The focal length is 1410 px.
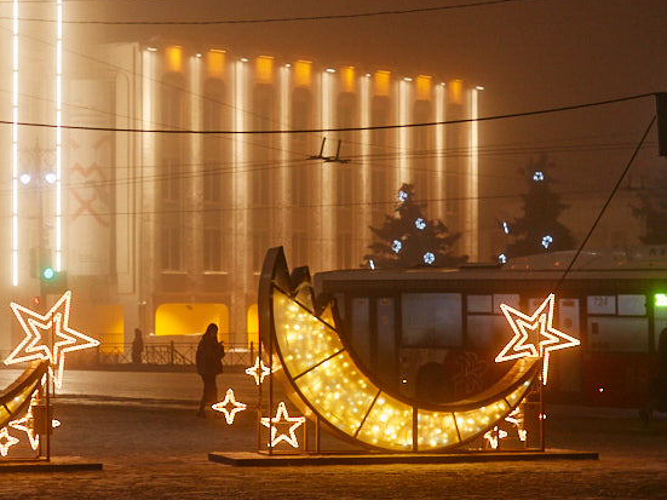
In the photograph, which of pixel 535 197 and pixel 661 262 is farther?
pixel 535 197

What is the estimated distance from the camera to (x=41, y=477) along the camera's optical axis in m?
16.1

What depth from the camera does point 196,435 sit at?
74.0 feet

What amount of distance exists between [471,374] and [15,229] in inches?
1519

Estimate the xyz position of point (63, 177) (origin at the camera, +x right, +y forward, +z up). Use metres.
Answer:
(-12.12, 63.40, 3.25)

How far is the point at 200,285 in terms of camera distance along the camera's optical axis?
6878 centimetres

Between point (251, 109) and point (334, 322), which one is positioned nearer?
point (334, 322)

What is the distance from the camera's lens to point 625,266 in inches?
1027

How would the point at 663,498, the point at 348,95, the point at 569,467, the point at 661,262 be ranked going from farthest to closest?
1. the point at 348,95
2. the point at 661,262
3. the point at 569,467
4. the point at 663,498

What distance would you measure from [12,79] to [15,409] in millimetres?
47118

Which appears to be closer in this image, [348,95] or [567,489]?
[567,489]

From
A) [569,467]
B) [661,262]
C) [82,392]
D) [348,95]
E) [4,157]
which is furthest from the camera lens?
[348,95]

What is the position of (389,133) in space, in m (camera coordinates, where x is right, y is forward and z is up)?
(2.97, 75.43, 6.19)

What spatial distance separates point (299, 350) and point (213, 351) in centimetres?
873

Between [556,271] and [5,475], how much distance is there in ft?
42.9

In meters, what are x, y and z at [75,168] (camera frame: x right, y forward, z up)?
(-11.67, 63.95, 3.66)

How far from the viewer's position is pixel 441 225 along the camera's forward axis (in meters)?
69.7

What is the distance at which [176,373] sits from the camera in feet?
180

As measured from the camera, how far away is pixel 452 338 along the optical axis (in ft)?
90.2

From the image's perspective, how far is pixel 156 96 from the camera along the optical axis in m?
66.2

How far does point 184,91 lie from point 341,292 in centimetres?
3968

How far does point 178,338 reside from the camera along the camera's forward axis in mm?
65436

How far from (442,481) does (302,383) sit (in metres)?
2.25
